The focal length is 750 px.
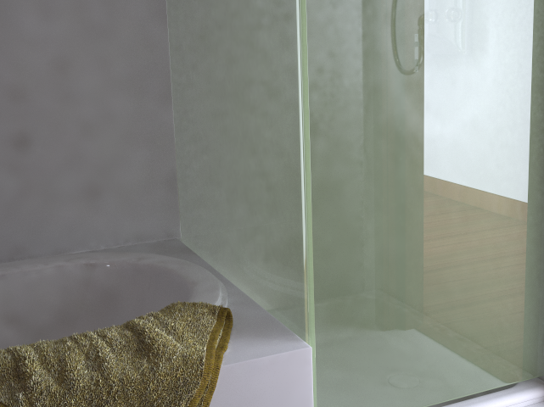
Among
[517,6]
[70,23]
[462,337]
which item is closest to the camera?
[517,6]

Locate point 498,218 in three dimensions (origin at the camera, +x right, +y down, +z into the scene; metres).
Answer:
(0.58, 0.04, 1.96)

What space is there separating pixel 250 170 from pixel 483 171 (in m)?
0.59

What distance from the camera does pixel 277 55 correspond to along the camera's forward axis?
1.72 meters

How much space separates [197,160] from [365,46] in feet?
2.77

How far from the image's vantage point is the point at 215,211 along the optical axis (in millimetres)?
2271

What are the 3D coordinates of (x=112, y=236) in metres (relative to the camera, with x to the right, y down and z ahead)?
(-0.55, 0.11, 2.57)

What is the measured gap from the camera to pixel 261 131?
1867 millimetres

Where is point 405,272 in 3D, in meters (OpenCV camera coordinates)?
(0.33, 0.17, 1.87)

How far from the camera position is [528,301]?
6.74ft

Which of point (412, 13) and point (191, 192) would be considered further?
point (191, 192)

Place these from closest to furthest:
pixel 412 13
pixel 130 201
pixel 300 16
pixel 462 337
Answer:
pixel 300 16 < pixel 412 13 < pixel 462 337 < pixel 130 201

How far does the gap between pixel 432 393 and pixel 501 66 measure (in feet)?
2.79

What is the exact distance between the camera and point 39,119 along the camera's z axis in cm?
239

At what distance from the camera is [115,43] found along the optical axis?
8.00 feet

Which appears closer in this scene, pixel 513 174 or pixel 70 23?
pixel 513 174

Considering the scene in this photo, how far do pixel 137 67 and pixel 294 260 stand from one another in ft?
3.41

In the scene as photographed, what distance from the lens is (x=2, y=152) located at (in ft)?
7.75

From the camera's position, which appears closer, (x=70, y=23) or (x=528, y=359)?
(x=528, y=359)

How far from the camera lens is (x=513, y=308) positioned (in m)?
2.03

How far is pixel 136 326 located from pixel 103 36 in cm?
112

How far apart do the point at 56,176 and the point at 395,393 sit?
4.18ft

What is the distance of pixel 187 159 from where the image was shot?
8.13ft
